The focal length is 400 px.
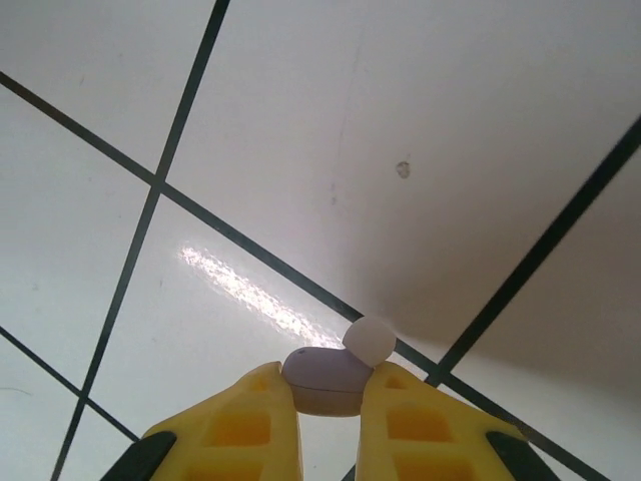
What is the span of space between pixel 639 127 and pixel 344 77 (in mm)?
64

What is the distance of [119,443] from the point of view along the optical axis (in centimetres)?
15.9

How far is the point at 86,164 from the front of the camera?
129 millimetres

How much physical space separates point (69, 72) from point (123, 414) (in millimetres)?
125

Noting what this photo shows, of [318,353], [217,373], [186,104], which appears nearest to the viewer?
[318,353]

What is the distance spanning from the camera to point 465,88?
89 millimetres

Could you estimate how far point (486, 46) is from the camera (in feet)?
0.280

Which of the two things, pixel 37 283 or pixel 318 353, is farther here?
pixel 37 283

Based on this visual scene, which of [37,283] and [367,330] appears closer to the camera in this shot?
[367,330]

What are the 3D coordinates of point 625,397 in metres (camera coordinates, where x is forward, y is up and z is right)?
(0.094, -0.036, 0.073)

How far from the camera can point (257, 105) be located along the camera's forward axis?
105mm

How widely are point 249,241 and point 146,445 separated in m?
0.065

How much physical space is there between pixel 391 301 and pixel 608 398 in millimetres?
57

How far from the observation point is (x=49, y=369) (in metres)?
0.162

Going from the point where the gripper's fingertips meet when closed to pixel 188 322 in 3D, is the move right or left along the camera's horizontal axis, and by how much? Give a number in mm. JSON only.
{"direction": "left", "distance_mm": 46}

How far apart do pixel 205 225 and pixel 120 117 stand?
42mm

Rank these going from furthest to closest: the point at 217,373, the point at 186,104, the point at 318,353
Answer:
the point at 217,373 → the point at 186,104 → the point at 318,353

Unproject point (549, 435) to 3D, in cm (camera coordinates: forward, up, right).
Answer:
(10.2, -5.0, 6.0)

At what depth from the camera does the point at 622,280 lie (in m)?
0.088

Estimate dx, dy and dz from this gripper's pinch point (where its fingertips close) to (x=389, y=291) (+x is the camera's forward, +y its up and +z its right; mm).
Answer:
(13, 22, 16)

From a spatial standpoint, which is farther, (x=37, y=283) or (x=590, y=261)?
(x=37, y=283)

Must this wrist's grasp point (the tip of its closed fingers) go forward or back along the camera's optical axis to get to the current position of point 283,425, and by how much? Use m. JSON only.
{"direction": "back", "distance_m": 0.027}

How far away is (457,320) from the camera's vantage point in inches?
4.02

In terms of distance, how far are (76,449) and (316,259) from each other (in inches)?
5.79

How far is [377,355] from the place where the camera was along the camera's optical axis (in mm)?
83

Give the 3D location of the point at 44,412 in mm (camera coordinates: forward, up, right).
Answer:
(171, -73, -120)

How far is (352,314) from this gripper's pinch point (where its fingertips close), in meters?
0.025
